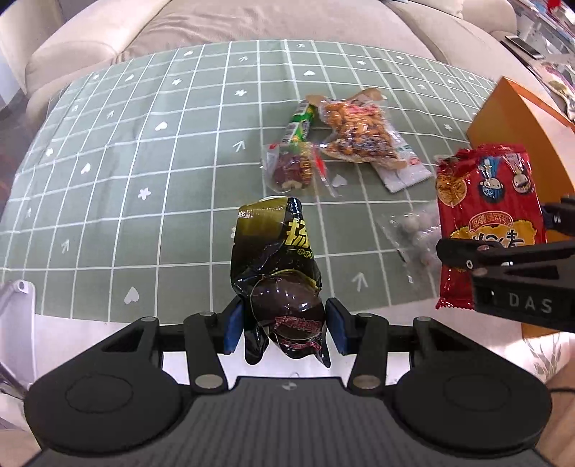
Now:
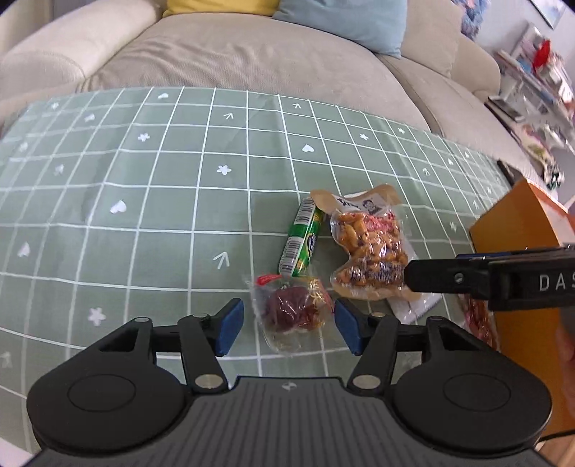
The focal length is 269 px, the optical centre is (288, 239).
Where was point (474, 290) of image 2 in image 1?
on the gripper
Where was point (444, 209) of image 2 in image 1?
[439, 114]
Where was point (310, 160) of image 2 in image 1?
[311, 80]
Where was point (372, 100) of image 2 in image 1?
[374, 36]
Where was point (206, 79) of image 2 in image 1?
[222, 37]
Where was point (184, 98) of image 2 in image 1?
[206, 52]
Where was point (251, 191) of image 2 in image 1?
[262, 103]
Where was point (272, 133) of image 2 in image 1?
[279, 66]
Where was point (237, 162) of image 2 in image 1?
[251, 87]
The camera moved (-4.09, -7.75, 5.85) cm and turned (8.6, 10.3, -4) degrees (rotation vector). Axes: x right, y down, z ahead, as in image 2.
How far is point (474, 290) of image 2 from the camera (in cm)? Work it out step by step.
In image 1: it moves with the camera, so can't triangulate
Depth by eye ≈ 9.5 cm
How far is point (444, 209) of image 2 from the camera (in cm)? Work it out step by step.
In image 1: (439, 114)
Lens distortion: too large to triangulate
Depth by eye ≈ 31.6 cm
